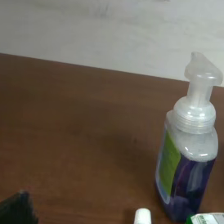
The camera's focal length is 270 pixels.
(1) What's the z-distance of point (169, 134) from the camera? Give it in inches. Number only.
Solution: 10.2
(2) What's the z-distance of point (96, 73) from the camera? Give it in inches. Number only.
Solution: 24.5
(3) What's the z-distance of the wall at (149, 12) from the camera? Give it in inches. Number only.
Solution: 21.8
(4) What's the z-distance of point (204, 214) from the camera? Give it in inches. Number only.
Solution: 9.7
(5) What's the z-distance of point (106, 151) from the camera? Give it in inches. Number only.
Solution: 15.1
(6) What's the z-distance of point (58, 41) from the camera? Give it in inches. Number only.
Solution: 25.1
